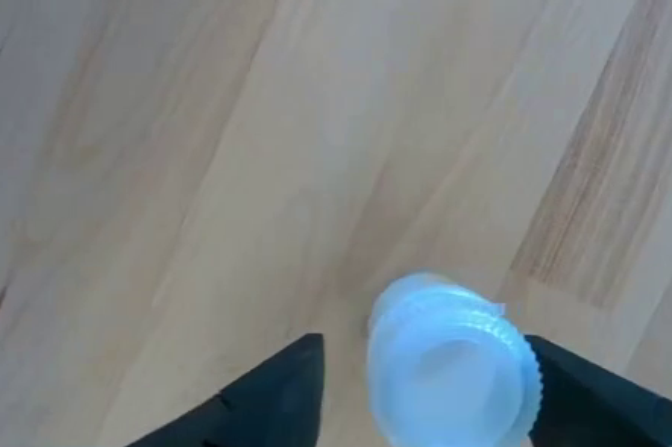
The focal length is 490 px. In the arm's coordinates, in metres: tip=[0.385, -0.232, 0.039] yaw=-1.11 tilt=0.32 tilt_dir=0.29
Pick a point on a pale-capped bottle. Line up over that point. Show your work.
Pale-capped bottle: at (451, 371)
Where the gripper would land: (421, 362)
Offset right in the picture ≈ 0.003 m
Offset up in the picture ≈ 0.002 m
Picture right, in the arm's axes = (cos(yaw), sin(yaw)) = (cos(-1.11), sin(-1.11)) = (0.445, -0.896)
Picture up, in the arm's axes = (-sin(yaw), cos(yaw)) = (0.896, 0.445)
Move = offset right × picture right + offset up × picture up = 0.003 × (0.445, -0.896) + 0.002 × (0.896, 0.445) = (0.003, -0.002) m
Goal = tip + move = (0.385, -0.232) + (0.003, -0.002) = (0.388, -0.234) m
Length of the move = √(0.003² + (-0.002)²) = 0.004 m
Lined up to begin with (within 0.02 m)? 0.004 < 0.02, so yes
